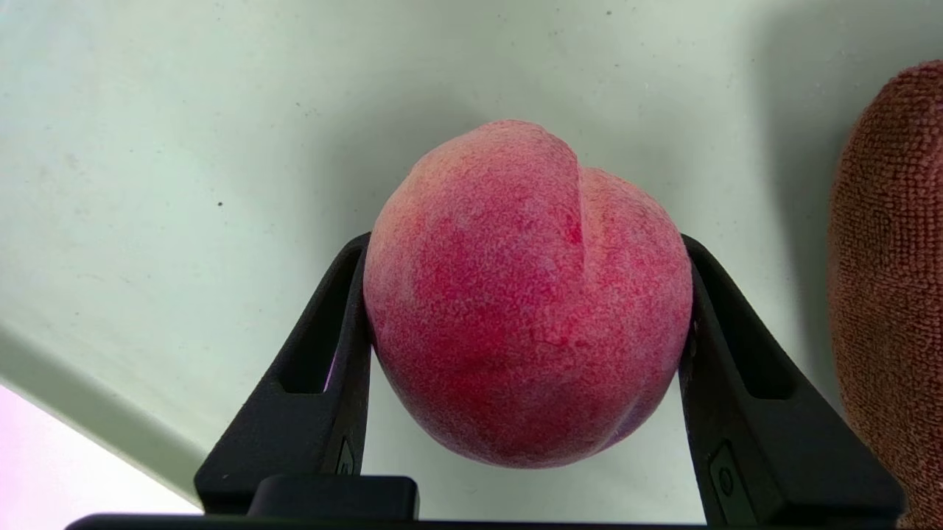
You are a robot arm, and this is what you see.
Euclidean the brown plush bread roll located at (885,223)–the peach located at (528,266): 3 inches
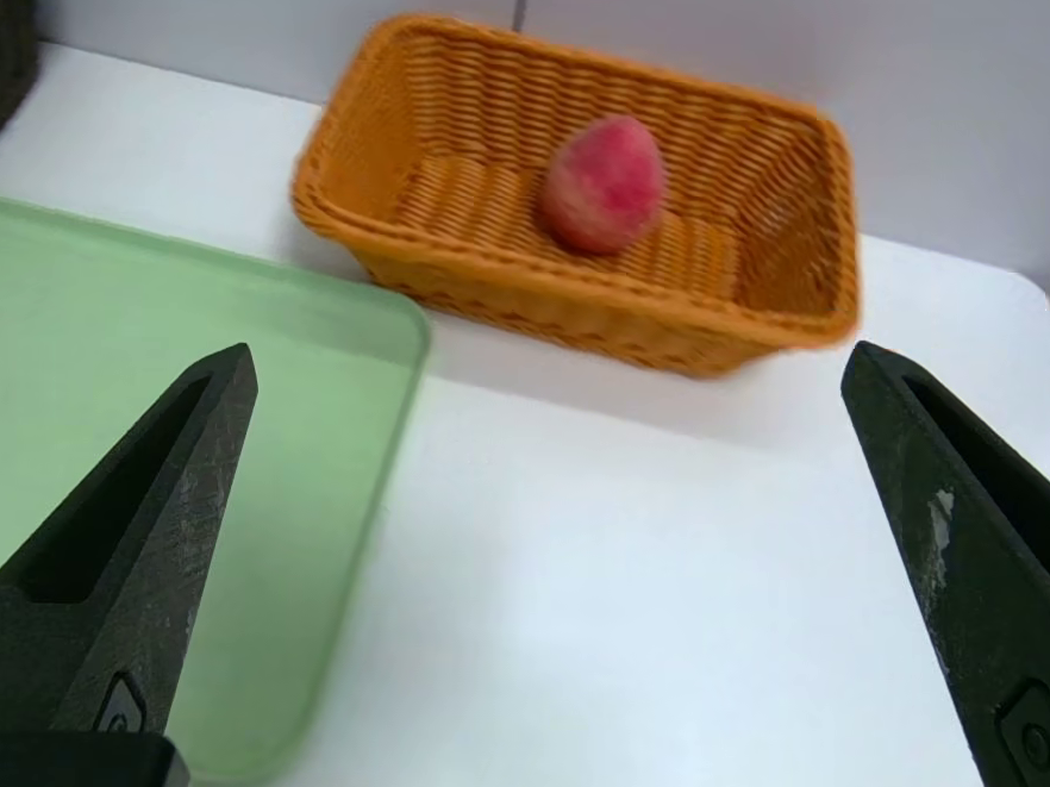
Euclidean the peach located at (602,186)–the basket located at (460,102): 5 inches
